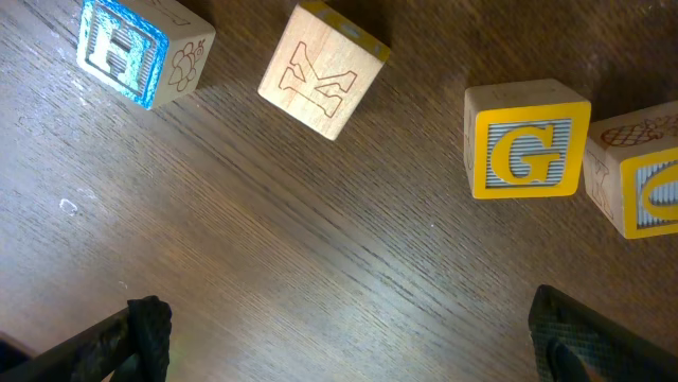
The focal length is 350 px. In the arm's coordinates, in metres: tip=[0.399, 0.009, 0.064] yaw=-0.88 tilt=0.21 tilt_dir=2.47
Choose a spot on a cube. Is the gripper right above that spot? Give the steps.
Cube: at (525, 117)
Where the gripper would land: (369, 193)
Error right in the picture ≈ 0.048 m
Error up in the picture ≈ 0.047 m
Picture right, in the arm's axes = (cos(yaw), sin(yaw)) = (cos(-0.88), sin(-0.88)) = (0.637, -0.771)
Picture up, in the arm's axes = (-sin(yaw), cos(yaw)) = (0.771, 0.637)
Move = error right × picture right + error up × picture up = 0.048 × (0.637, -0.771) + 0.047 × (0.771, 0.637) = (0.067, -0.007) m
Target = tip + move = (0.399, 0.009) + (0.067, -0.007) = (0.466, 0.002) m
Length of the move = √(0.067² + (-0.007)²) = 0.067 m
Lined up (within 0.02 m)? 0.067 ≥ 0.02, so no
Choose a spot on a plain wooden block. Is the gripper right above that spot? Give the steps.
Plain wooden block: at (631, 143)
Where the gripper would land: (369, 193)
Error right in the picture ≈ 0.082 m
Error up in the picture ≈ 0.040 m
Picture right, in the arm's axes = (cos(yaw), sin(yaw)) = (cos(-0.88), sin(-0.88)) = (0.637, -0.771)
Picture up, in the arm's axes = (-sin(yaw), cos(yaw)) = (0.771, 0.637)
Move = error right × picture right + error up × picture up = 0.082 × (0.637, -0.771) + 0.040 × (0.771, 0.637) = (0.083, -0.038) m
Target = tip + move = (0.399, 0.009) + (0.083, -0.038) = (0.482, -0.029) m
Length of the move = √(0.083² + (-0.038)²) = 0.091 m
Lined up (within 0.02 m)? 0.091 ≥ 0.02, so no
